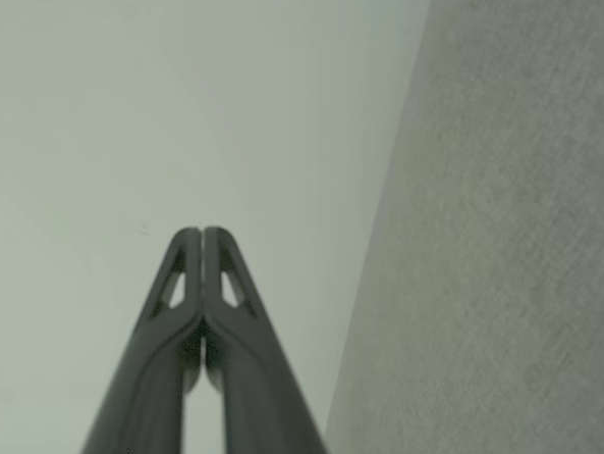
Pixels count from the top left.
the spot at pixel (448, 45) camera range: 308 millimeters
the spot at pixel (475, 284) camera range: 272 millimeters
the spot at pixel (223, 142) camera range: 588 millimeters
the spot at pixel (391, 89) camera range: 590 millimeters
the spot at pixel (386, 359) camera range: 401 millimeters
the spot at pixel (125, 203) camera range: 602 millimeters
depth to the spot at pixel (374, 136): 618 millimeters
